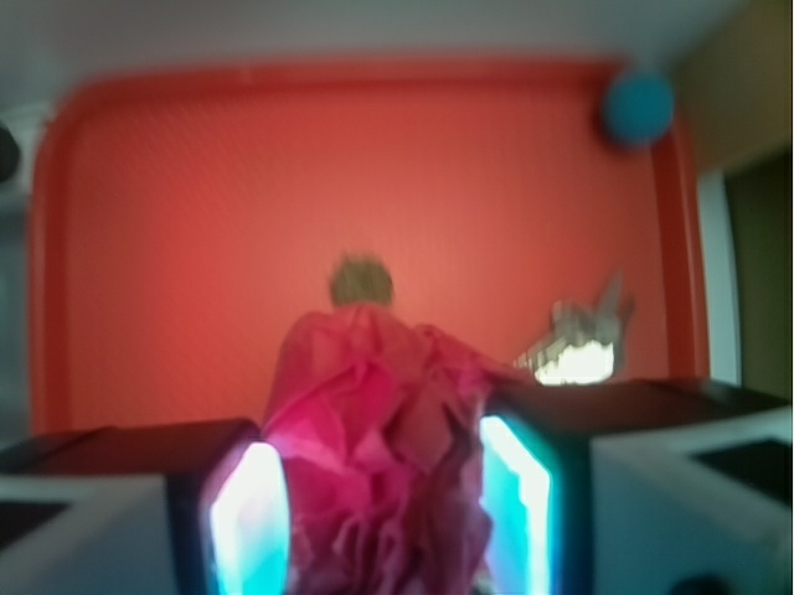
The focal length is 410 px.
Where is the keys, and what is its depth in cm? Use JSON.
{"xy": [583, 341], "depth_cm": 24.8}
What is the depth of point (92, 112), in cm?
25.7
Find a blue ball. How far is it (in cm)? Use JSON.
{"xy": [639, 108], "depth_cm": 23.3}
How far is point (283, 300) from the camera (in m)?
0.252
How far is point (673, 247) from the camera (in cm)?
24.5
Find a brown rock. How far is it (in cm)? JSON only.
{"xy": [361, 280], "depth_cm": 25.2}
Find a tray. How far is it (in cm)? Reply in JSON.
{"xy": [187, 223], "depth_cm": 25.5}
